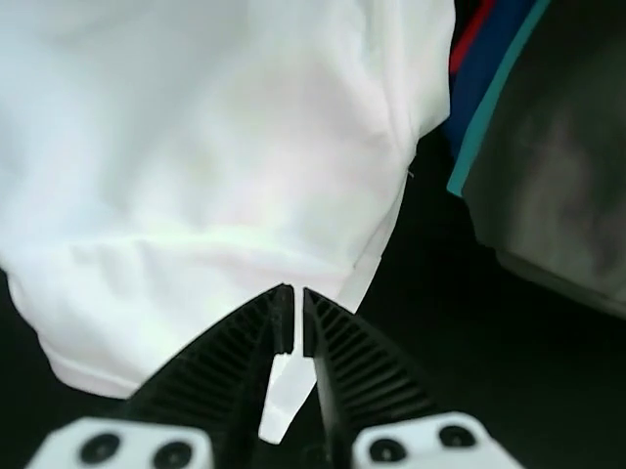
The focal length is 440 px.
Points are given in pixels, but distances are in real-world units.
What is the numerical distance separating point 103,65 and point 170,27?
0.107ft

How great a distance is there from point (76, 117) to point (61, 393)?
126mm

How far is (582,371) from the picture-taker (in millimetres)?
234

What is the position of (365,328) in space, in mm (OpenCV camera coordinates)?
(14, 25, 109)

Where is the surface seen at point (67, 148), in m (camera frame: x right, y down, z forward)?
(-0.103, -0.034, 0.191)

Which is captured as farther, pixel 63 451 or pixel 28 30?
pixel 28 30

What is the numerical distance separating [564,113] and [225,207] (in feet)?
0.445

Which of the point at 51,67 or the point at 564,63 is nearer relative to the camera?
the point at 564,63

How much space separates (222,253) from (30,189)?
86mm

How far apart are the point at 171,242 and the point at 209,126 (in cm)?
5.5

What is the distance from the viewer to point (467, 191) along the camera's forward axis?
16.1 centimetres

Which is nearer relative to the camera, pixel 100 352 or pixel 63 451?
pixel 63 451

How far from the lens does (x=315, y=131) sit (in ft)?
0.663

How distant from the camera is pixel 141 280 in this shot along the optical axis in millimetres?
202

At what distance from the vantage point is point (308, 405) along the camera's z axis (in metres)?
0.220

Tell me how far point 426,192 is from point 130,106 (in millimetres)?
138

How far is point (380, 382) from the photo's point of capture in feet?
0.301

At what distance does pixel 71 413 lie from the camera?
0.209 m

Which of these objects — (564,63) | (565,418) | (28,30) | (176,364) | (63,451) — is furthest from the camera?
(565,418)

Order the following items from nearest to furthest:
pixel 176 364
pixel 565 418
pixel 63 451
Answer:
pixel 63 451 < pixel 176 364 < pixel 565 418

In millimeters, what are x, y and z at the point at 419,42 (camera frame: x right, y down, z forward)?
(47, -79, 190)

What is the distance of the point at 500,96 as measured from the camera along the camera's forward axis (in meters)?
0.160

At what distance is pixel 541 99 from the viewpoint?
0.143m
